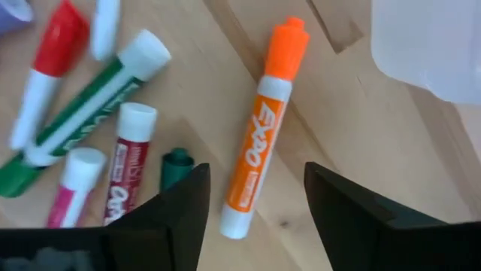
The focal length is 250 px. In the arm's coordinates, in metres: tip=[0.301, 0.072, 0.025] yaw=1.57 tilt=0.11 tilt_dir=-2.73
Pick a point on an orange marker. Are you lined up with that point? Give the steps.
Orange marker: at (264, 129)
Going straight down, the gripper lands at: (261, 160)
Gap right in the image: about 0.001 m
Gap up in the image: about 0.017 m
Image right, in the arm's axes = (cos(yaw), sin(yaw)) = (cos(1.57), sin(1.57)) = (0.001, 1.000)
Image up, in the arm's axes = (-sin(yaw), cos(yaw)) = (-1.000, 0.001)
Move = gap right * image right + gap up * image up = 0.001 * (0.001, 1.000) + 0.017 * (-1.000, 0.001) = (-0.017, 0.001) m
Goal = tip + move = (0.301, 0.072) + (-0.017, 0.001) = (0.284, 0.073) m
Distance to move = sqrt((-0.017)^2 + 0.001^2) = 0.017 m
Lined up (within 0.02 m)? 0.017 < 0.02, so yes
